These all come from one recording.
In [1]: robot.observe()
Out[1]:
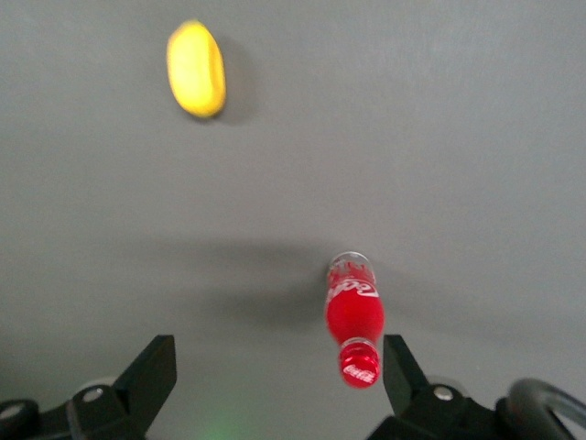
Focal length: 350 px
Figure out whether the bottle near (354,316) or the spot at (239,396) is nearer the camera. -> the bottle near (354,316)
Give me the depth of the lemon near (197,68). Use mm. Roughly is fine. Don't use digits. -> three hundred twenty-nine millimetres
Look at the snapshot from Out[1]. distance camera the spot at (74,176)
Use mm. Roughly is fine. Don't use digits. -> four hundred eight millimetres
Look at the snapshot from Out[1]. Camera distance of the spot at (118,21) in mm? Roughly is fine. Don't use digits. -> three hundred sixty-six millimetres
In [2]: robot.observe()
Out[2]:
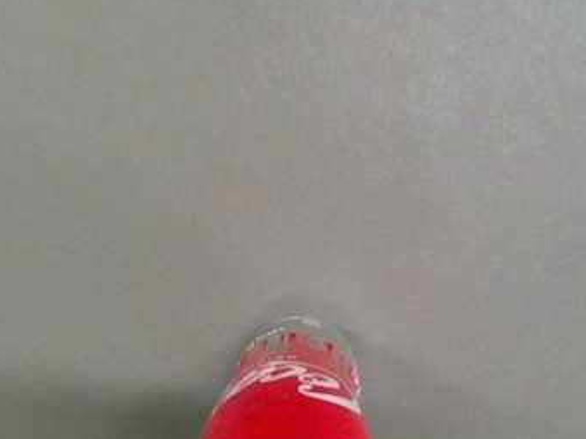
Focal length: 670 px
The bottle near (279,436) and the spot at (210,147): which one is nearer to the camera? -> the bottle near (279,436)
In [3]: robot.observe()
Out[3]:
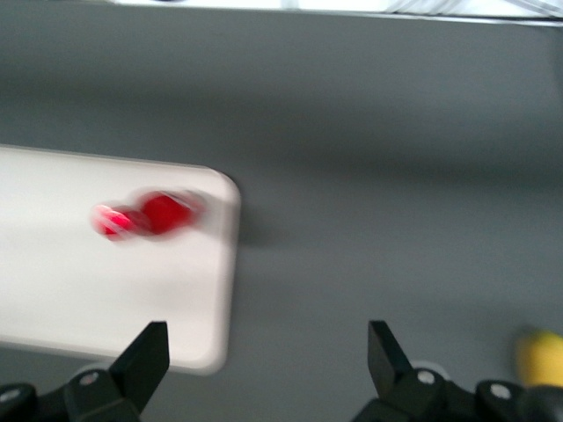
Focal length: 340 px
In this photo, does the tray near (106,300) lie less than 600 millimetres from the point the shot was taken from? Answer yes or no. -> yes
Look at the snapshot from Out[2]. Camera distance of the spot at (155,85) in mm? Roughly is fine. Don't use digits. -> three hundred five millimetres
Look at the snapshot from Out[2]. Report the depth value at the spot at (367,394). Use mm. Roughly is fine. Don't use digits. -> three hundred seven millimetres
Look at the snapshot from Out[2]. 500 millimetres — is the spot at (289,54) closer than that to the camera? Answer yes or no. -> yes
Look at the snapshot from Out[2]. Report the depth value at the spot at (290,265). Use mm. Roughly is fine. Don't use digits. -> three hundred six millimetres
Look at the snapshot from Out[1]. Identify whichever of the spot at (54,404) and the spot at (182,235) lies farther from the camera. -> the spot at (54,404)
